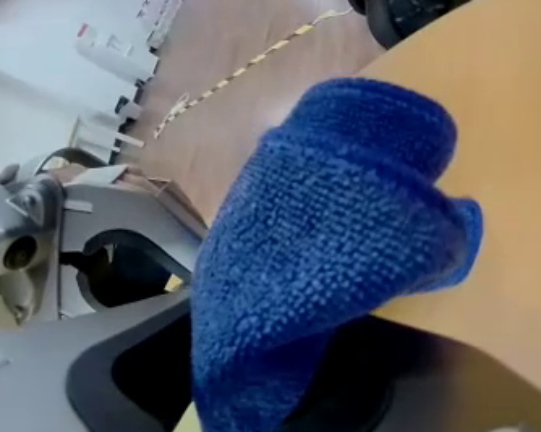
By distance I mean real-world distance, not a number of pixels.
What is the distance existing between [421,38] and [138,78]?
3546 mm

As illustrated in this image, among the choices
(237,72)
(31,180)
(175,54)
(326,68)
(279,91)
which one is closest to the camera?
(31,180)

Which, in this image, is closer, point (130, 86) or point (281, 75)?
point (281, 75)

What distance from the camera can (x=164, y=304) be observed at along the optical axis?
91 mm

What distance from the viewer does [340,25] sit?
1.04 metres

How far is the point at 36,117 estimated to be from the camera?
6.319ft

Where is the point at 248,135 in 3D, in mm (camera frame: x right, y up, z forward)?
(-120, 463, 1345)

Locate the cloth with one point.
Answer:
(331, 235)

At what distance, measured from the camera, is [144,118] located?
8.036ft

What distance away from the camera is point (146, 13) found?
2.39 metres

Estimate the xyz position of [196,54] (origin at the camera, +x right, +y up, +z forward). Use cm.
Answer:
(-68.5, 155.6, 195.6)

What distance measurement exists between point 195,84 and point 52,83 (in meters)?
2.02

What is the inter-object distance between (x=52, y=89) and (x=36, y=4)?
1329 millimetres

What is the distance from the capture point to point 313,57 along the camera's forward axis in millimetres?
1132

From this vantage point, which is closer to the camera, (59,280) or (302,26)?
(59,280)

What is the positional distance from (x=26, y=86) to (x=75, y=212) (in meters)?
3.54

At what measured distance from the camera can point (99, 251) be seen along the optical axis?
0.383 ft

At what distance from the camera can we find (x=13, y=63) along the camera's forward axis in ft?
5.17
